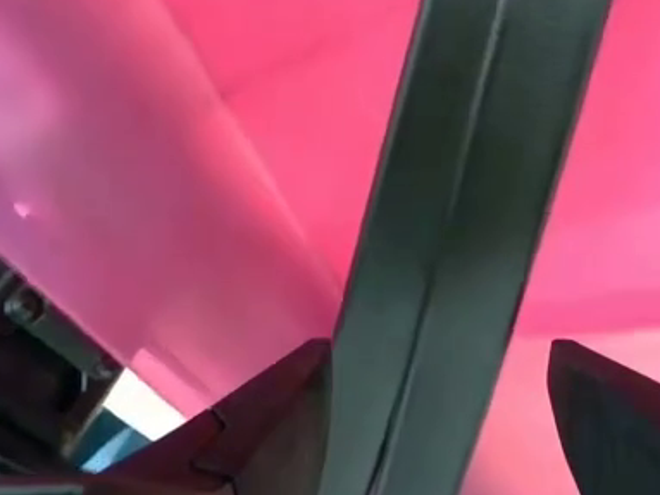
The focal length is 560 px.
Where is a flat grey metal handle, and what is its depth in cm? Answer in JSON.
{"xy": [490, 156], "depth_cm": 9.6}
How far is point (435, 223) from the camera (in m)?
0.101
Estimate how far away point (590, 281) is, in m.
0.171
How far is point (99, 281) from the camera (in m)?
0.131
